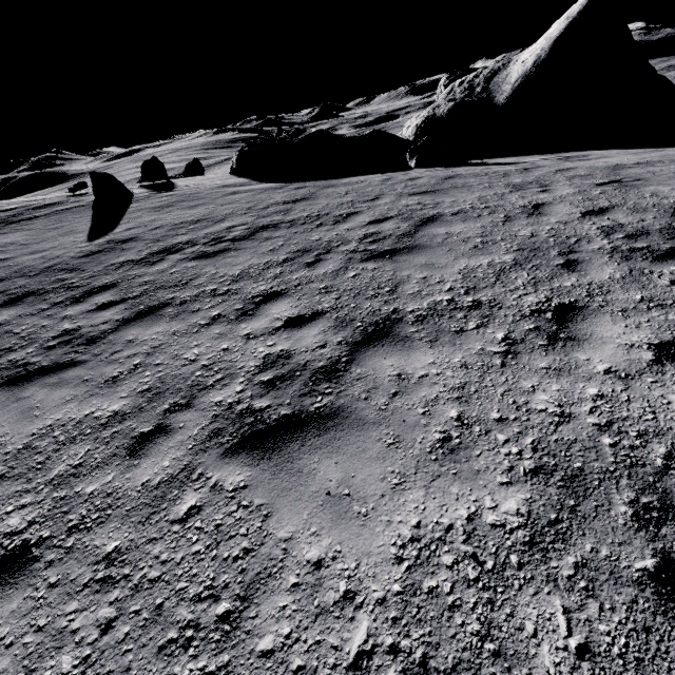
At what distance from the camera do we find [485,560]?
2.10m

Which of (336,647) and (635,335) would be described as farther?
(635,335)

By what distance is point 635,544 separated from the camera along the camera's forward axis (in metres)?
2.03

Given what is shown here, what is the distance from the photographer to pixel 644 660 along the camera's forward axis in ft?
5.41

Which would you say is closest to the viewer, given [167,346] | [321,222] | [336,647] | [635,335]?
[336,647]

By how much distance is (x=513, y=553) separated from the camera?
2.10 m

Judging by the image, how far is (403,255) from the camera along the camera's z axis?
19.7ft

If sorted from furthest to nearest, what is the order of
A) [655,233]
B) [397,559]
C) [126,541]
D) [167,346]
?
1. [655,233]
2. [167,346]
3. [126,541]
4. [397,559]

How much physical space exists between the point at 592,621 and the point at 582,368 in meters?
2.12

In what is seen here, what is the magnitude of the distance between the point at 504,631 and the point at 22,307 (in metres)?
9.29

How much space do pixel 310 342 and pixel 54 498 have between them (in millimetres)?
2900

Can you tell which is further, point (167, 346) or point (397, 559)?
point (167, 346)

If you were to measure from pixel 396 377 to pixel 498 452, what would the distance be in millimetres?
1210

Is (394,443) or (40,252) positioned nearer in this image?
(394,443)

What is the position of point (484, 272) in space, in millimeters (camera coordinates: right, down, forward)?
(2204, -971, 5055)

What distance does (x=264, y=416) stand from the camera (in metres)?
3.41

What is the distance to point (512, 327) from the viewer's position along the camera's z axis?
391 centimetres

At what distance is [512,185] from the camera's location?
8.70 m

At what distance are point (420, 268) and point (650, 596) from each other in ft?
14.7

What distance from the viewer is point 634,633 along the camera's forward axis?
1.73 metres

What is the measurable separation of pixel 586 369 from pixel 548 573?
1.97 metres

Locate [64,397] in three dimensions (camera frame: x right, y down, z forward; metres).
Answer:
(-3.42, 0.75, 4.24)

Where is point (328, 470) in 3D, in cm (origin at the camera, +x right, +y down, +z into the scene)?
(-7, 110, 279)
